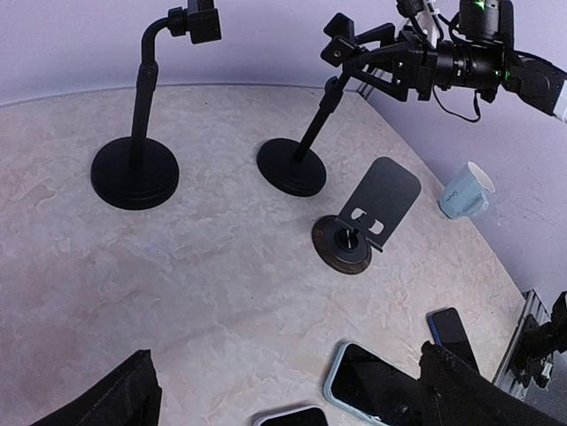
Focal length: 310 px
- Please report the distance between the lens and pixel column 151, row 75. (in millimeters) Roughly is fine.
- About 255 millimeters.
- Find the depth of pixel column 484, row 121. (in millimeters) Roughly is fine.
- About 637 millimeters.
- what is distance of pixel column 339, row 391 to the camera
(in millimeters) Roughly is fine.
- About 284 millimeters.
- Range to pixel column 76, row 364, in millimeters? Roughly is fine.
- About 208 millimeters.
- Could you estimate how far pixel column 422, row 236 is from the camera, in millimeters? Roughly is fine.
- About 523 millimeters.
